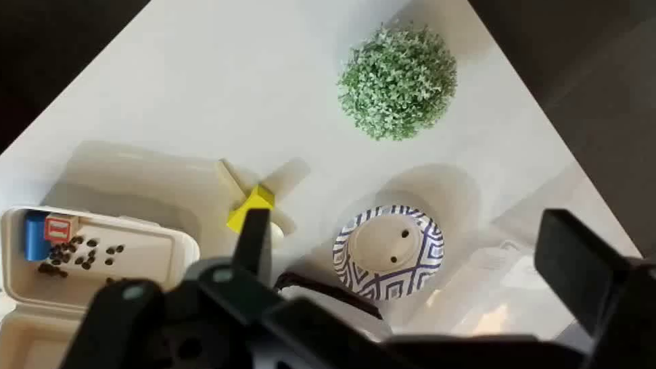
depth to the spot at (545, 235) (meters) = 0.160
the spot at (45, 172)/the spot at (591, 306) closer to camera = spot at (591, 306)
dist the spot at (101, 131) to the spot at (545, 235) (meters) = 0.561
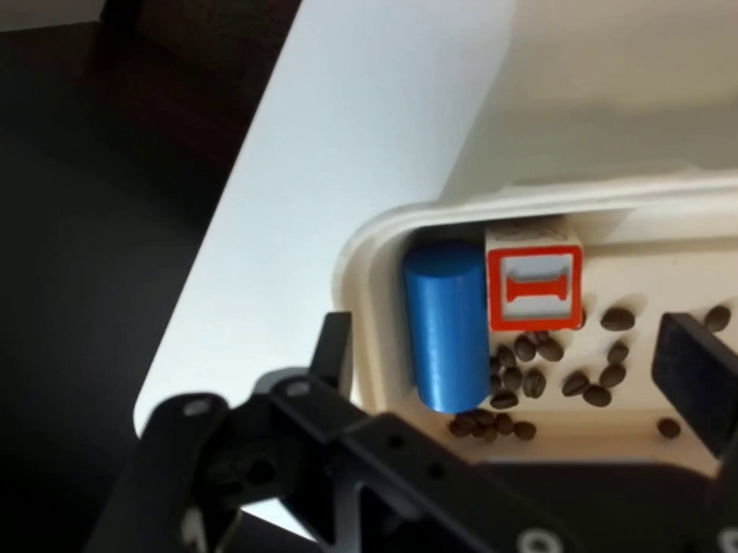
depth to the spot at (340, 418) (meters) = 0.102
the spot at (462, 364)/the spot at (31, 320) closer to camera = spot at (462, 364)
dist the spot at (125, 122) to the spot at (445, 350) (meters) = 0.497
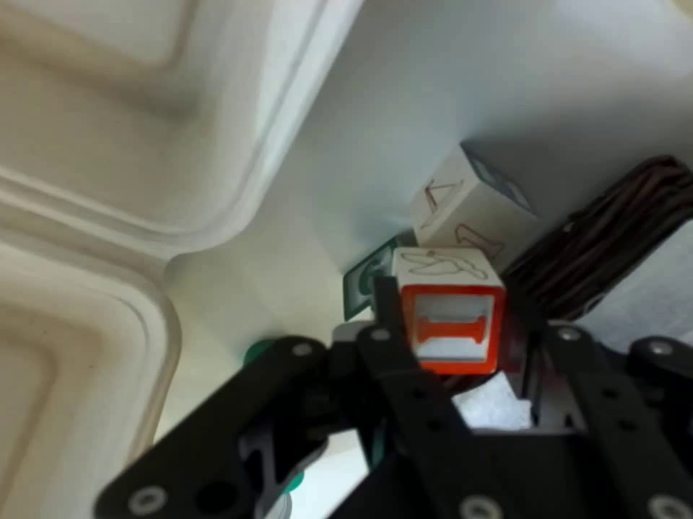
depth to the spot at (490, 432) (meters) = 0.097
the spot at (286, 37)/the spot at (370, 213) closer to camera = spot at (286, 37)
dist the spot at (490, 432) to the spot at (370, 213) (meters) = 0.118
